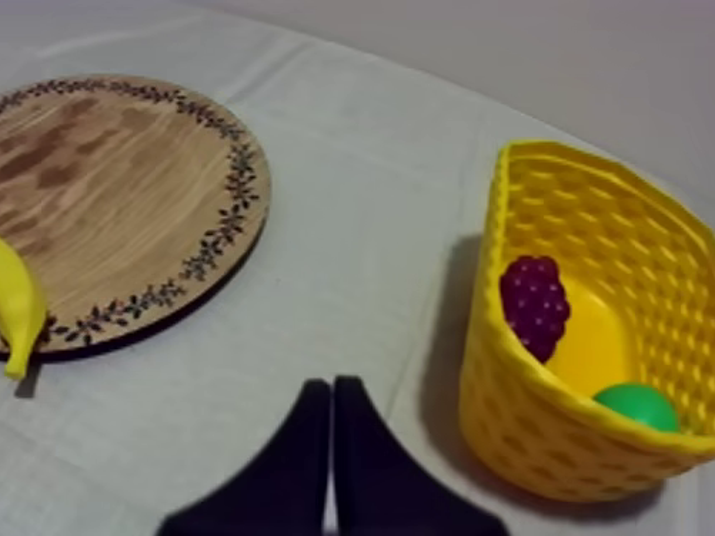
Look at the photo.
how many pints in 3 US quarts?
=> 6 pints
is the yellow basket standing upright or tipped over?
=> It's standing upright with its open top facing up.
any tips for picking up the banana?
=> Grip it gently across its narrow width and lift straight up so it clears the board.
farther from camera: the surface at 304,237 than the green toy fruit at 637,402? Answer yes or no.
=> Yes.
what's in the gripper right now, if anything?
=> Nothing, it's empty
